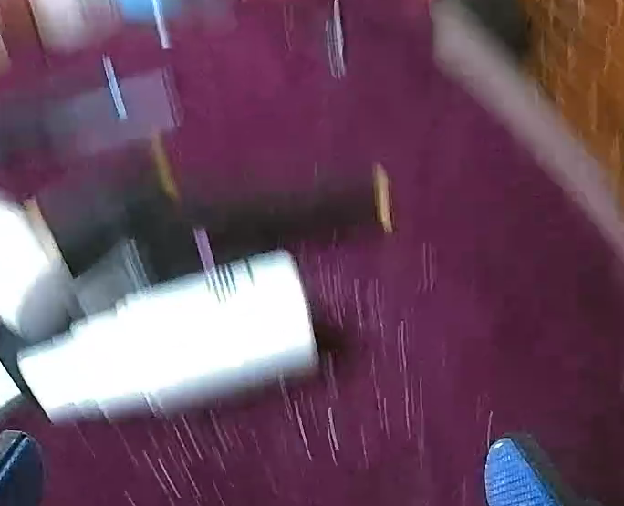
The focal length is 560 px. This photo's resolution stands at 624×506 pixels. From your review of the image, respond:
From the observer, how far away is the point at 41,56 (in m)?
0.383

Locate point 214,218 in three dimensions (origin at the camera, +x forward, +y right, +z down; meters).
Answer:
(0.257, -0.045, -0.016)

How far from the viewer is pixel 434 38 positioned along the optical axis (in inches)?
14.68

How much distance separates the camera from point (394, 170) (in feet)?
0.913

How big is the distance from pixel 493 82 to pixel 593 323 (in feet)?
0.610

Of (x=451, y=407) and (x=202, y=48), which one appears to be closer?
(x=451, y=407)

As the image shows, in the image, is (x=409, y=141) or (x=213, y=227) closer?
(x=213, y=227)

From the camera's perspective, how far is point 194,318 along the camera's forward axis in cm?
18.4

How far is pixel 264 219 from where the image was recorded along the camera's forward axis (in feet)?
0.842

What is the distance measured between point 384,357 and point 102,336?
0.103 m

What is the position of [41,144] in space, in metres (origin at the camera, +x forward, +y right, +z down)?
(0.304, -0.160, -0.067)

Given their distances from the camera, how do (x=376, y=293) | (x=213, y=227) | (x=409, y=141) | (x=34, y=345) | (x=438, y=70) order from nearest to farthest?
(x=34, y=345) → (x=376, y=293) → (x=213, y=227) → (x=409, y=141) → (x=438, y=70)

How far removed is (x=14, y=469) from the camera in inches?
3.55

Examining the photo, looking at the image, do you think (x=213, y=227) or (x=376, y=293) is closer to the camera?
(x=376, y=293)

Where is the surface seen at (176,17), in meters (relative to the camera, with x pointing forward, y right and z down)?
(0.408, -0.103, -0.188)

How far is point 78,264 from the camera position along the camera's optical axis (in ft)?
0.735

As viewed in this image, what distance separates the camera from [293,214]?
258 mm

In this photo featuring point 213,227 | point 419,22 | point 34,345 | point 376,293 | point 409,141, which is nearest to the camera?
point 34,345

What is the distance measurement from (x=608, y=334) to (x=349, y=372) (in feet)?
0.367

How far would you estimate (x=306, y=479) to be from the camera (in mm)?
176

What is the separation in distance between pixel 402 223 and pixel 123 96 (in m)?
0.199

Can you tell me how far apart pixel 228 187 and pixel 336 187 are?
0.052m

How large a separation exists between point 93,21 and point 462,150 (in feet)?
1.058
